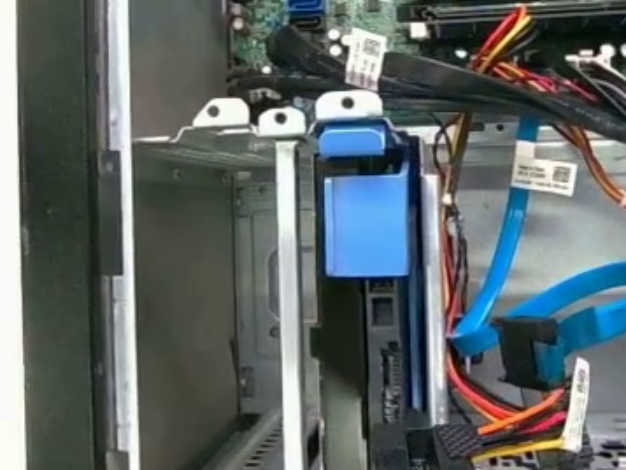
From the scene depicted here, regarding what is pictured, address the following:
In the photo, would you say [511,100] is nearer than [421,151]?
No

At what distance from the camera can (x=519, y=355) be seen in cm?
20.3

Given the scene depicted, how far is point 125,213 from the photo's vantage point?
18.1 centimetres

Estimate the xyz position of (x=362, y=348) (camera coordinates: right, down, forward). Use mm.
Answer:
(13, 30, 186)

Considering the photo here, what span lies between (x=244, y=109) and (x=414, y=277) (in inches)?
2.51

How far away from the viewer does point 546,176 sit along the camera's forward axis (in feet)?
0.867

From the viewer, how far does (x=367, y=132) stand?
0.174 metres

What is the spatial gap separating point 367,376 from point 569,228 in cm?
17.3

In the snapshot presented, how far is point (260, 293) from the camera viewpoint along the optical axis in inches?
13.56

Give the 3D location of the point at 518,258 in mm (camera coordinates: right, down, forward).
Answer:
(97, 11, 322)

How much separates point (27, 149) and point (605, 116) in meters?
0.191

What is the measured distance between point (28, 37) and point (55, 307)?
0.067 metres

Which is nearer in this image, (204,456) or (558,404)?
(558,404)

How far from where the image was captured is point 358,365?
0.611 feet

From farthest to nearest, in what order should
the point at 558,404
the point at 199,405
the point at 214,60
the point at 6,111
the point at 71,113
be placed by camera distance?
the point at 6,111, the point at 214,60, the point at 199,405, the point at 558,404, the point at 71,113

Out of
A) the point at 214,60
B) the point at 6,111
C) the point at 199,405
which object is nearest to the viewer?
the point at 199,405

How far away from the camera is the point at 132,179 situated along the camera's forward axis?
18.2 centimetres

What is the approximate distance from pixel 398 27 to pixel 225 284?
14.3cm

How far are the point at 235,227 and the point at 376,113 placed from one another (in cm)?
18.0

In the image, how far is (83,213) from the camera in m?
0.176

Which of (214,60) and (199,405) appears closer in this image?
(199,405)

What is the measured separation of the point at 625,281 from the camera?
0.665 feet

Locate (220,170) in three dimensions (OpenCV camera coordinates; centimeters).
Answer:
(-4.2, -2.9, 32.0)
